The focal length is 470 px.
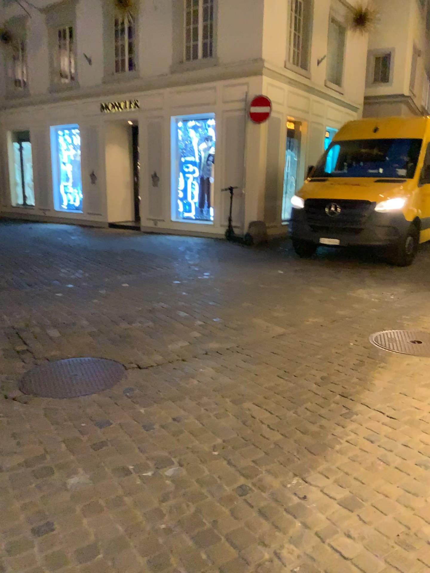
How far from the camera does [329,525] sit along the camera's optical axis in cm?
185

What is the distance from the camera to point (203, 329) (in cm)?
439

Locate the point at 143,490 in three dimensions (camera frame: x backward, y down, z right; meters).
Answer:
(-2.08, 0.92, -0.31)

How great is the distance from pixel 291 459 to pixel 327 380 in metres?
1.02

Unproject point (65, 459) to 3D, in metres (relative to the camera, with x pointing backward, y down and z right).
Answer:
(-2.33, 0.88, -0.73)

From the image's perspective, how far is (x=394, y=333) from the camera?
4.27 meters

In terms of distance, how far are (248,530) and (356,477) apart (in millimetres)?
618

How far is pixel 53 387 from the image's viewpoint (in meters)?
3.20

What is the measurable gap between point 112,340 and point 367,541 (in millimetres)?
2774

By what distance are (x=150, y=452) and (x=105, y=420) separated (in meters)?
0.46

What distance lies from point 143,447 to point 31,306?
3.00 m

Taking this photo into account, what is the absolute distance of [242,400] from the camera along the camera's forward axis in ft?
9.69

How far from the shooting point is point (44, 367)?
3.54 meters

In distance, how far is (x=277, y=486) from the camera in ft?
6.90

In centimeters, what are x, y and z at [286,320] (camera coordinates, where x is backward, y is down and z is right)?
(-469, 39, 72)

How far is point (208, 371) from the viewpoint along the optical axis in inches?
135

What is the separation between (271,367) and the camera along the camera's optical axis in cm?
350

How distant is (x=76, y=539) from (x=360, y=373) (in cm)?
223
